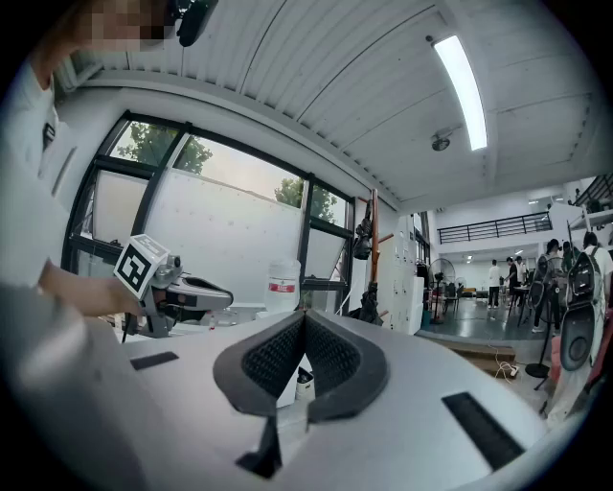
Query: Work out which of the stand @ (373, 252) and the spot at pixel (186, 141) is closer to the camera.
Result: the stand @ (373, 252)
Query: Work out which of the spot at pixel (371, 127) and the spot at pixel (415, 230) is closer to the camera.
Result: the spot at pixel (371, 127)
Query: Work out which of the spot at pixel (422, 182) and the spot at pixel (207, 159) is closer to the camera.
Result: the spot at pixel (207, 159)
Query: the spot at pixel (207, 124) further than 7 feet from cam
Result: no
Query: Is the spot at pixel (212, 196) at less than 1.9 feet from the camera?
Result: no
Query: If you stretched a string from the spot at pixel (415, 230) straight to the stand @ (373, 252), how long would it be?
Result: About 15.2 feet apart.
